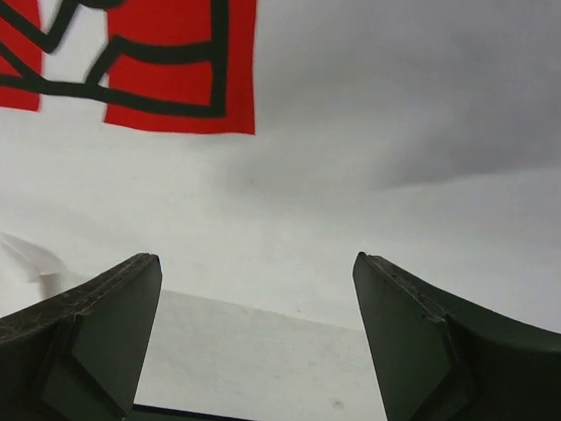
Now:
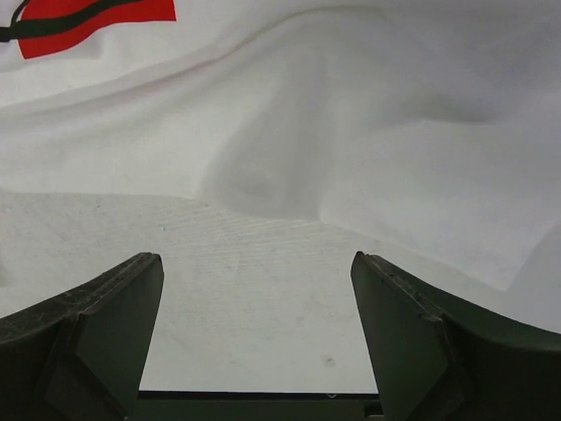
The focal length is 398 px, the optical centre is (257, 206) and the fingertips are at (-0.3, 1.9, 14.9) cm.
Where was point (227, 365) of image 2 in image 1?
[232, 394]
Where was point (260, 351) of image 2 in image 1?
[267, 386]
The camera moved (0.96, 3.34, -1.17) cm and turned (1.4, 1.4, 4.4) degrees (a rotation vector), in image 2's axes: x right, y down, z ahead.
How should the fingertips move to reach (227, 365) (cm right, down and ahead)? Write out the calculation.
Match in image 1: (232, 394)
Lens distortion: small
Corrected for the turn = (232, 394) rotated by (-1.4, -1.4, -4.4) degrees = (237, 408)
Disparity in y = 408 - 365 = 43 px
Pixels from centre = 408 - 206 = 202 px
Depth = (focal length * move down - pixels from centre * move ahead) / disparity = (398 * 3.34 - 202 * (-1.17)) / 43 = (1329.32 - (-236.34)) / 43 = 1565.66 / 43 = 36.4 cm
Right of the camera = (x - centre x) * depth / focal length = (227 - 257) * 36.4 / 398 = -2.7 cm
Down from the camera = (y - centre y) * depth / focal length = (365 - 206) * 36.4 / 398 = 14.5 cm
Offset = (right, down, depth) - fingertips = (-2.7, 14.5, 36.4) - (-0.3, 1.9, 14.9) = (-2.4, 12.6, 21.5) cm
Is that point where the fingertips would close? no
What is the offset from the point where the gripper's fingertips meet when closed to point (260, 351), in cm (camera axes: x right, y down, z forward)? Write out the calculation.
Match in image 1: (267, 386)
Lens distortion: small
Corrected for the turn = (267, 386) rotated by (-1.4, -1.4, -4.4) degrees = (272, 397)
Disparity in y = 397 - 351 = 46 px
Pixels from centre = 397 - 206 = 191 px
Depth = (focal length * move down - pixels from centre * move ahead) / disparity = (398 * 3.34 - 191 * (-1.17)) / 46 = (1329.32 - (-223.47)) / 46 = 1552.79 / 46 = 33.8 cm
Right of the camera = (x - centre x) * depth / focal length = (260 - 257) * 33.8 / 398 = 0.3 cm
Down from the camera = (y - centre y) * depth / focal length = (351 - 206) * 33.8 / 398 = 12.3 cm
Offset = (right, down, depth) - fingertips = (0.3, 12.3, 33.8) - (-0.3, 1.9, 14.9) = (0.6, 10.4, 18.9) cm
Is that point where the fingertips would close? no
